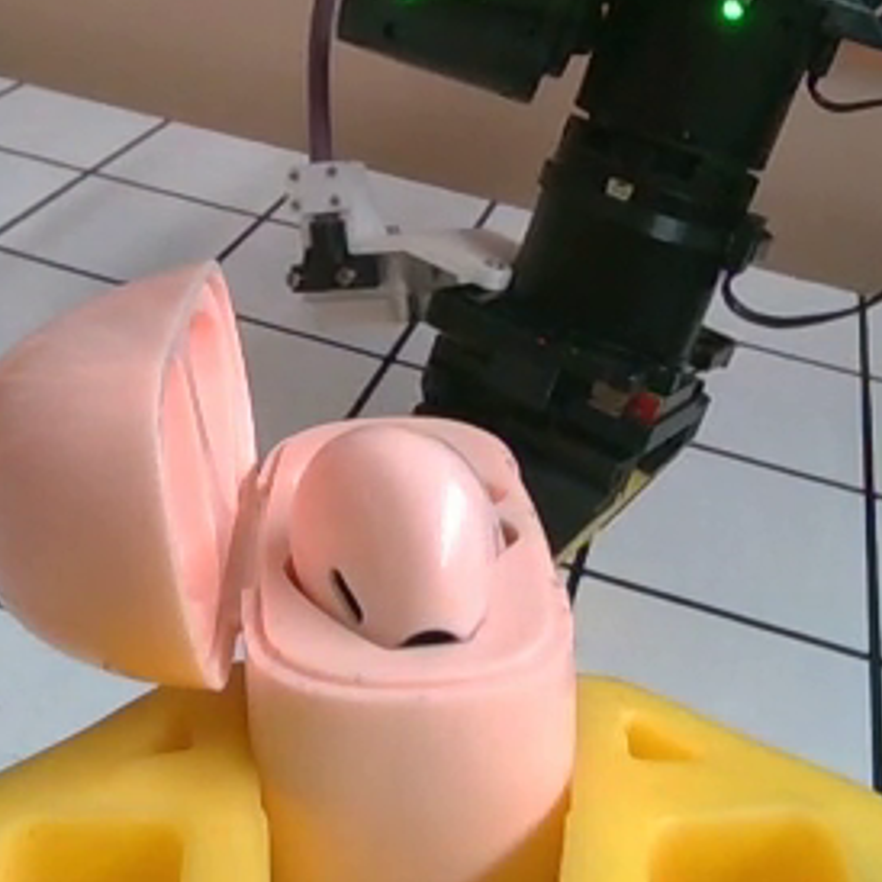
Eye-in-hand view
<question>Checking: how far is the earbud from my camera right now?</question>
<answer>~75 mm</answer>
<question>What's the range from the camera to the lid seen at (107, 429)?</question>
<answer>~73 mm</answer>
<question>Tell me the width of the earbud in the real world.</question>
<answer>~13 mm</answer>
